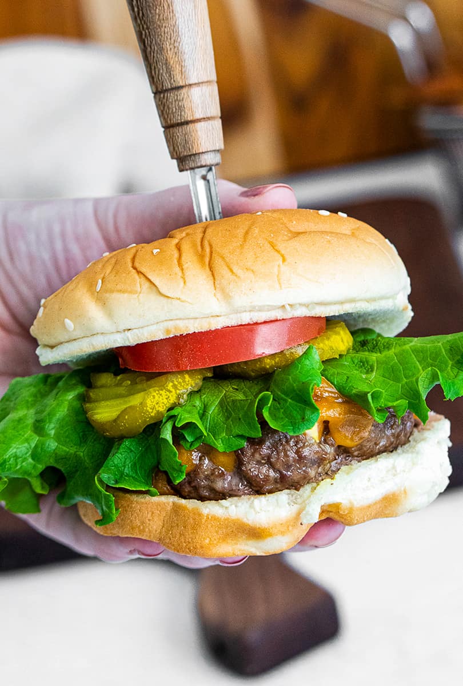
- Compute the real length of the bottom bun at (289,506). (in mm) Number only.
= 103
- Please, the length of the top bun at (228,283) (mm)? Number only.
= 104
